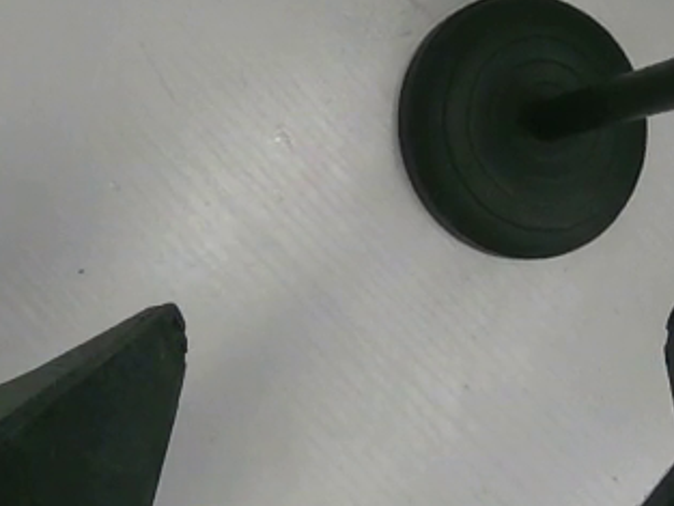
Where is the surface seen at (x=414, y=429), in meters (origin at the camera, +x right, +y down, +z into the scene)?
(0.032, 0.071, 0.342)

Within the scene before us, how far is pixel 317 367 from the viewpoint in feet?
1.091

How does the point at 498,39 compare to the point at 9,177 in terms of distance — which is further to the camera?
the point at 498,39

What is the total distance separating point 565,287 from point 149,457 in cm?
26.0

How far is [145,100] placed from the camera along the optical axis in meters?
0.316

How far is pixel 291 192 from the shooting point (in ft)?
1.082

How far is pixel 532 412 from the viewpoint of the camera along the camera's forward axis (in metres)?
0.356

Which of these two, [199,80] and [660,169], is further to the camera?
[660,169]

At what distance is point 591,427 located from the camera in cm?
36.4

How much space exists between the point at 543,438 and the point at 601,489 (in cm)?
3.9

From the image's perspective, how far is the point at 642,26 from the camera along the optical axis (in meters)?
0.372

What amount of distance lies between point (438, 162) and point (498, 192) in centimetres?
2.8

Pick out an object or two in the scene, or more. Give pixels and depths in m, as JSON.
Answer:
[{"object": "stand", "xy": [520, 125], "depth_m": 0.337}]

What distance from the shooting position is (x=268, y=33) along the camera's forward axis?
1.076 feet

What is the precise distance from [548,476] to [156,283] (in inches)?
7.19

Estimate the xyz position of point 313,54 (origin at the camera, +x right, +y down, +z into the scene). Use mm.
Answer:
(-9, -78, 333)

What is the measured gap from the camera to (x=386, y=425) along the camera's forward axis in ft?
1.113

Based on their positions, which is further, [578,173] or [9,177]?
[578,173]
